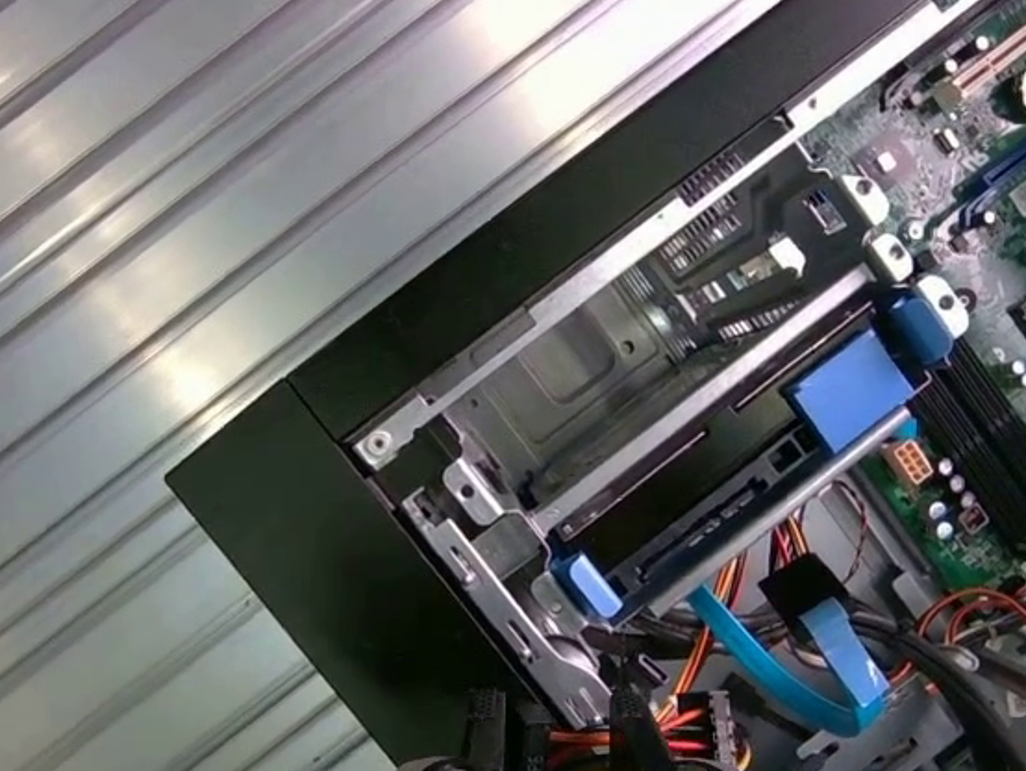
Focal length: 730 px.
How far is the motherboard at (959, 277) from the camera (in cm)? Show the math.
Real size ≈ 24.6 cm
Endpoints: (959, 30), (959, 586)
Size in pixels = 586 − 30 = 556 px
Depth = focal length × real size / size in pixels = 730 × 24.6 / 556 = 32.3 cm
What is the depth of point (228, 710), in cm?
33.6
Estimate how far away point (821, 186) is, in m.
0.186
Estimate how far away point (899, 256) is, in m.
0.183
